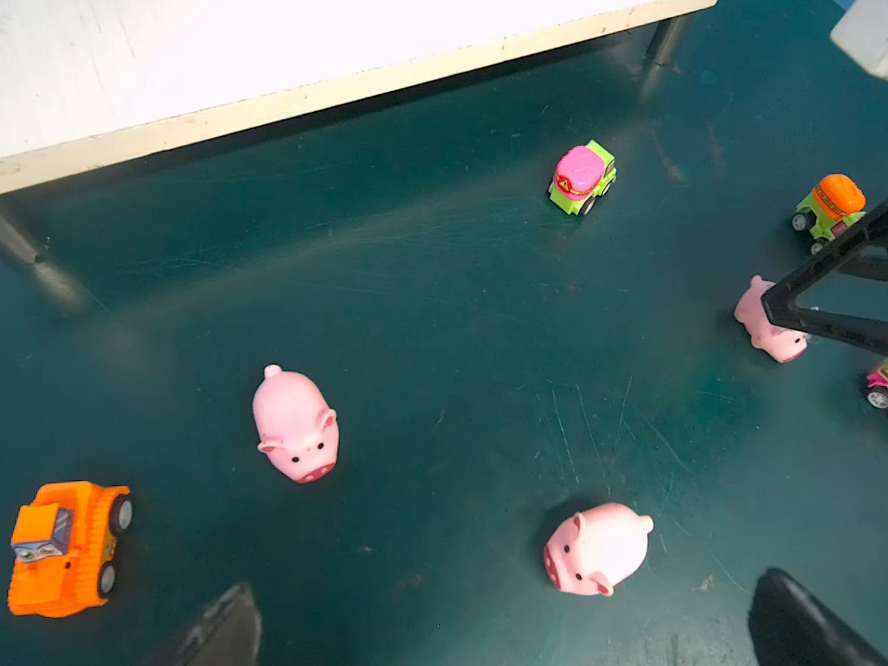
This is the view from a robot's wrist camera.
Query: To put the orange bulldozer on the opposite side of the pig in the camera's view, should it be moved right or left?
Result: Right
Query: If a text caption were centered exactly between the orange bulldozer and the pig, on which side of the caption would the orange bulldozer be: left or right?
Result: Left
